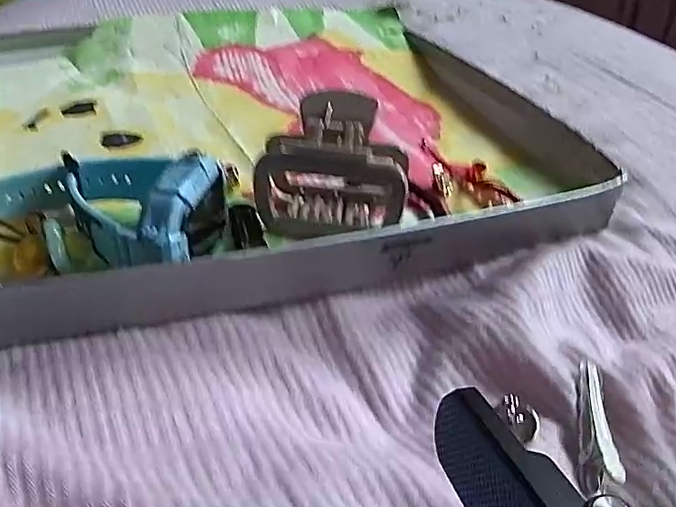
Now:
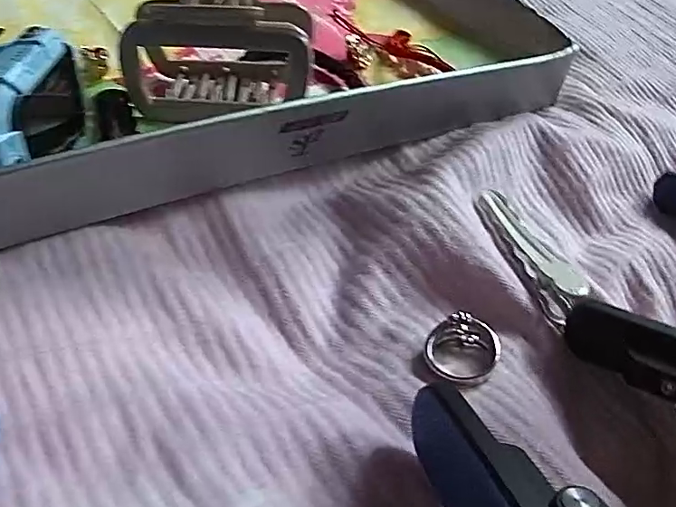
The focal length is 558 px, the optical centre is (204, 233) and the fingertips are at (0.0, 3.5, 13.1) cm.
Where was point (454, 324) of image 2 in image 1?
[505, 406]
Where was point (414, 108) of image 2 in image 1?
[485, 233]
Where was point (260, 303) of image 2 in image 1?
[354, 383]
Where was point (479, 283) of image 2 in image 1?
[526, 376]
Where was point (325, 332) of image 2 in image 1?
[403, 408]
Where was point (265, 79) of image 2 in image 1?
[366, 203]
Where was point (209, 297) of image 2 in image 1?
[316, 374]
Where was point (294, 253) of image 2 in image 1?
[383, 345]
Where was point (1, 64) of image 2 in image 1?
[173, 179]
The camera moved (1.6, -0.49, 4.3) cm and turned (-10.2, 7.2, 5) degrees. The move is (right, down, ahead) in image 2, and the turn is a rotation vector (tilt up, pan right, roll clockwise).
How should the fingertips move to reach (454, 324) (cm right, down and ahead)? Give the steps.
Same point in image 1: (505, 406)
Lens distortion: too large to triangulate
Depth ≈ 14.1 cm
Right of the camera ≈ 6.9 cm
Down from the camera ≈ 2.5 cm
From the fingertips = (right, down, depth) − fingertips = (6.9, 2.5, 14.1) − (0.0, 3.5, 13.1) = (6.9, -1.0, 1.0) cm
Between the fingers? no
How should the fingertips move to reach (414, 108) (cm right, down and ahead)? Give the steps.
Same point in image 1: (485, 233)
Lens distortion: too large to triangulate
Depth ≈ 17.4 cm
Right of the camera ≈ 7.0 cm
Down from the camera ≈ -4.2 cm
From the fingertips = (right, down, depth) − fingertips = (7.0, -4.2, 17.4) − (0.0, 3.5, 13.1) = (7.0, -7.7, 4.3) cm
Between the fingers? no
